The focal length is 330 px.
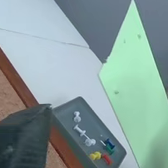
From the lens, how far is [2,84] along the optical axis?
290 mm

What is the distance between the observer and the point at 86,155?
1.061ft

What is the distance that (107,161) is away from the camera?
0.352 m

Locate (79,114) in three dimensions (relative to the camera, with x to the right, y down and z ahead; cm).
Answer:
(-0.4, 3.5, 37.6)

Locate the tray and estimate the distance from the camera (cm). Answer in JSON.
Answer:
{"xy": [88, 146], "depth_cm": 34.8}

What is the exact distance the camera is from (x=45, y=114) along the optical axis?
10.0 centimetres

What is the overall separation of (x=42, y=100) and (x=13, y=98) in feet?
0.237

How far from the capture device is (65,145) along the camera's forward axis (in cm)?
29.7

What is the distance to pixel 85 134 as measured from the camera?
356mm

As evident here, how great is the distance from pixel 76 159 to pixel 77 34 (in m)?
0.438

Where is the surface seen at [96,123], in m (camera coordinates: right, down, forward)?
(0.016, 0.048, 0.398)

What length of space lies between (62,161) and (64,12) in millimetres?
679

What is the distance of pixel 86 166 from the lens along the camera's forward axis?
1.069 ft

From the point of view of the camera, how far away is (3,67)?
0.308m
